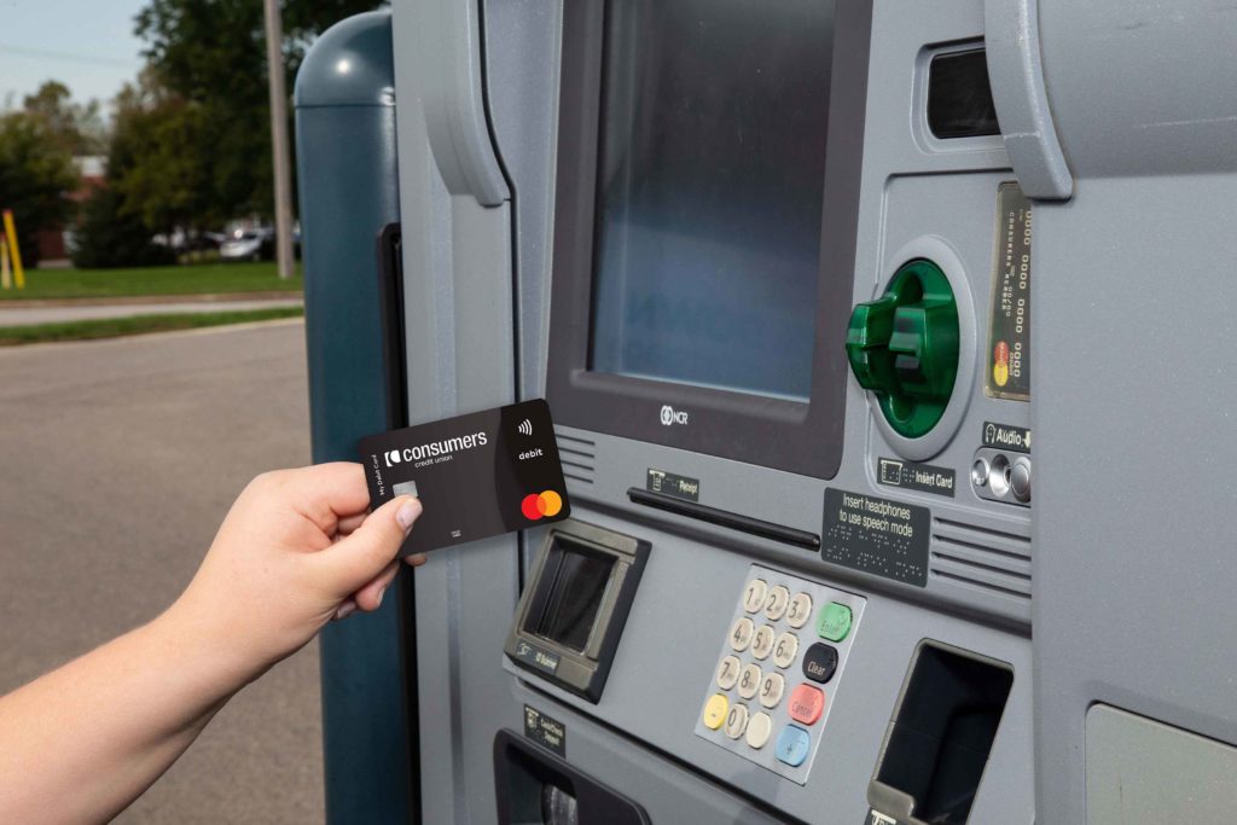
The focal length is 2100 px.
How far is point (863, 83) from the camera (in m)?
0.907
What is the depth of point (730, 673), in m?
0.970
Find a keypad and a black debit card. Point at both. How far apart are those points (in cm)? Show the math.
Keypad: pixel (779, 670), depth ≈ 94.8 cm
Black debit card: pixel (471, 475), depth ≈ 101.4 cm
Gap across the image ≈ 16.7 cm
Depth gap = 101.4 - 94.8 = 6.6 cm
Straight-line distance = sqrt(gap across the image^2 + depth gap^2) = sqrt(16.7^2 + 6.6^2) = 18.0 cm
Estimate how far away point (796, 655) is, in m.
0.941
